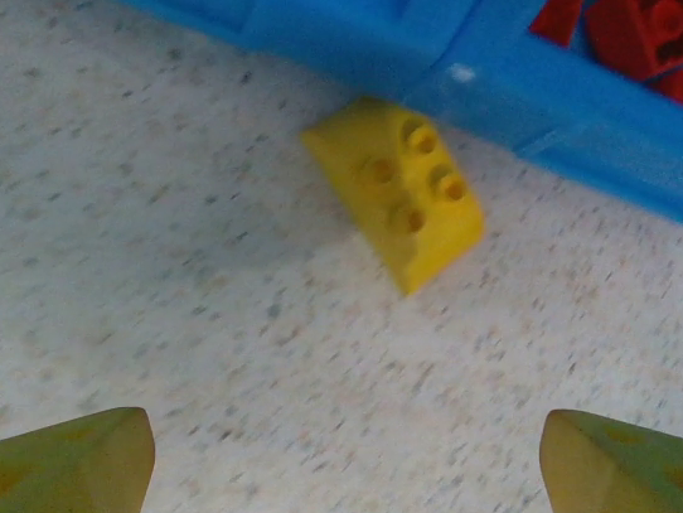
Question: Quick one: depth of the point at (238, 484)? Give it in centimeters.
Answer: Roughly 14.7 centimeters.

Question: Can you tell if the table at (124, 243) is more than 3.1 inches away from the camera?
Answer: yes

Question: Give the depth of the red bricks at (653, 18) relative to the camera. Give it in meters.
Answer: Approximately 0.168 meters.

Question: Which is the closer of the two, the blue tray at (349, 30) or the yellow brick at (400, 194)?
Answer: It looks like the blue tray is nearer.

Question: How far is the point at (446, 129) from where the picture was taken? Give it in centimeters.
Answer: 17.2 centimeters or so.

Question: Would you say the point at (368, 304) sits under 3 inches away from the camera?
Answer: no

